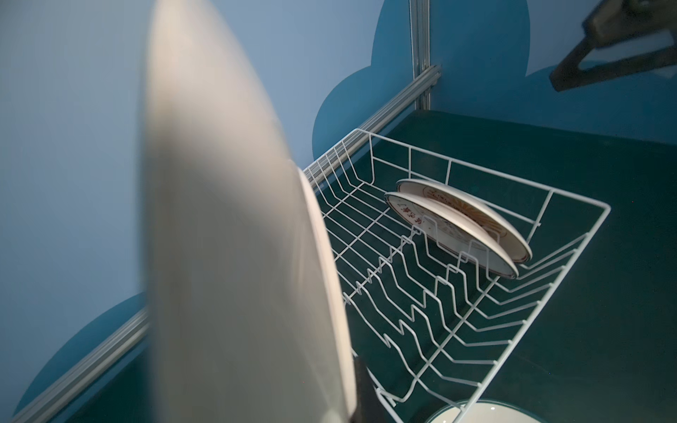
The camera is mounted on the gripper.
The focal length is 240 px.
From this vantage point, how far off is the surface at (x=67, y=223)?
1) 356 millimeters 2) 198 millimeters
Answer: 1
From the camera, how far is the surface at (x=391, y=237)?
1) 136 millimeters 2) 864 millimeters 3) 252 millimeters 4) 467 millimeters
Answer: 4
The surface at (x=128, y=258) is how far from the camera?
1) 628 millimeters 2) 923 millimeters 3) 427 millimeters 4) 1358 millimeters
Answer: 3
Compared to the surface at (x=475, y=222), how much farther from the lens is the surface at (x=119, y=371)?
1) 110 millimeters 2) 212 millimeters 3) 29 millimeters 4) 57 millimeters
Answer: 2
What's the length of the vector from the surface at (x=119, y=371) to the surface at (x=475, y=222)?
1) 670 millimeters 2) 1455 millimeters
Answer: 1
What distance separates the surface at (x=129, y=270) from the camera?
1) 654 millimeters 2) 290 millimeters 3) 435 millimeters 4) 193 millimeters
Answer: 3
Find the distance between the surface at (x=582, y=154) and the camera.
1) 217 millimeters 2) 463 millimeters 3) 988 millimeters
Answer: 2
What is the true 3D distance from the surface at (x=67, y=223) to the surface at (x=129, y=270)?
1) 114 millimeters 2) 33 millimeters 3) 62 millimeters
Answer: 1
